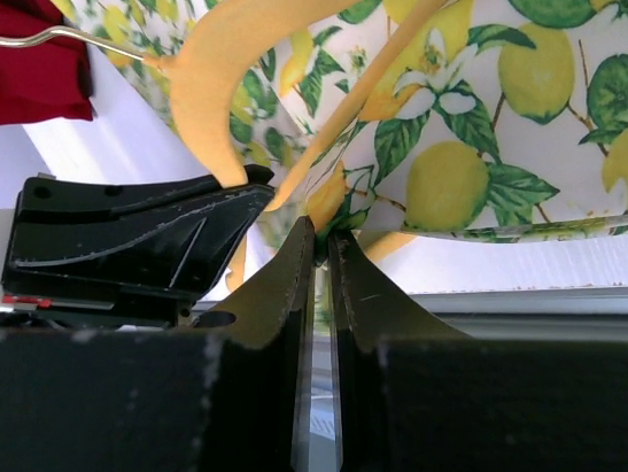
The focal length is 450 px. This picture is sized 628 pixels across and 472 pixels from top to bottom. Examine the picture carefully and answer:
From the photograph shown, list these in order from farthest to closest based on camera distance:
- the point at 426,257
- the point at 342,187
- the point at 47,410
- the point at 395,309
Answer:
the point at 426,257 → the point at 342,187 → the point at 395,309 → the point at 47,410

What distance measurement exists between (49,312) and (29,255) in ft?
0.094

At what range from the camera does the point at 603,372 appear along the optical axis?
35 mm

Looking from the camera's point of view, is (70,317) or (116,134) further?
(116,134)

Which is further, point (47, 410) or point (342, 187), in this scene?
point (342, 187)

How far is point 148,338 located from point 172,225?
210mm

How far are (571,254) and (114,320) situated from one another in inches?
8.86

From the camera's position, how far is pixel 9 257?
21.1cm

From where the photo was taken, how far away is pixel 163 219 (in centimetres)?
23.5

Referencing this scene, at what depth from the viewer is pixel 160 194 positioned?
246 millimetres

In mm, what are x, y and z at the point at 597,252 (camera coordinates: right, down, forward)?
(129, 7, 205)

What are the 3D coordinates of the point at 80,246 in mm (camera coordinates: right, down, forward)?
(-115, 5, 221)

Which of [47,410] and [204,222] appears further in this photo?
[204,222]

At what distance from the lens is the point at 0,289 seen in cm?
21.0

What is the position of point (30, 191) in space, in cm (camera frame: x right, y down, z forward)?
(-14.2, -2.2, 22.4)

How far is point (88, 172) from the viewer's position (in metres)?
0.571

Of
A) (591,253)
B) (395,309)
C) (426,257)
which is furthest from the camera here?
(426,257)

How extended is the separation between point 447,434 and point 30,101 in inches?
19.12

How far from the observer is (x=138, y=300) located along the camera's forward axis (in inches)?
9.05

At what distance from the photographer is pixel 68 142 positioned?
0.575 m

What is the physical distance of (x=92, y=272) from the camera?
0.220m

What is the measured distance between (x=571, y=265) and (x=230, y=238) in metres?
0.174
